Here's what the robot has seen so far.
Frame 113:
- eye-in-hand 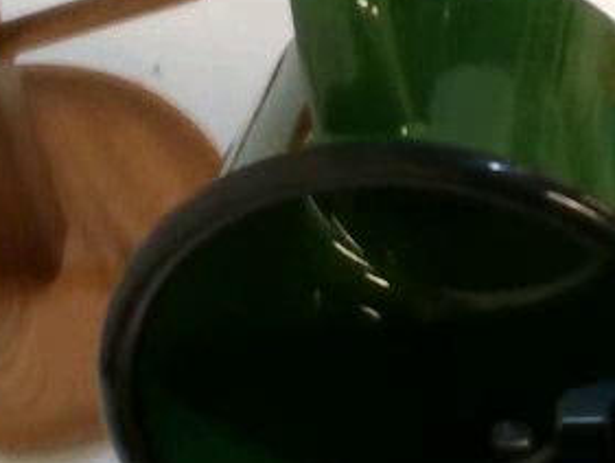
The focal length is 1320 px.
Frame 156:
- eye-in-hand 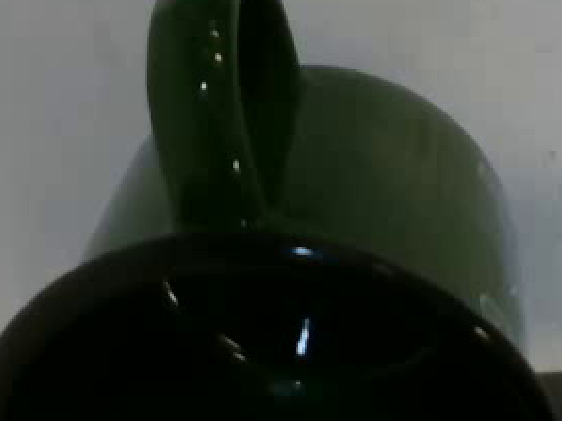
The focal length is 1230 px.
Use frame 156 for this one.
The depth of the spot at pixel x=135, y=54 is 28 centimeters.
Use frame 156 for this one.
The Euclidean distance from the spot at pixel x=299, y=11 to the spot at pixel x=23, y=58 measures 7 centimeters.
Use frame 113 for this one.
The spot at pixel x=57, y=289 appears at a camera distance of 46 centimeters.
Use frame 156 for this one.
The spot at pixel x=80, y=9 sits 29 centimeters from the camera.
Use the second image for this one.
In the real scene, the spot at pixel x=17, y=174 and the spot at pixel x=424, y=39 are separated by 10 centimeters, point to point.
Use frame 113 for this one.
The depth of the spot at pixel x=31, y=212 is 42 centimeters.
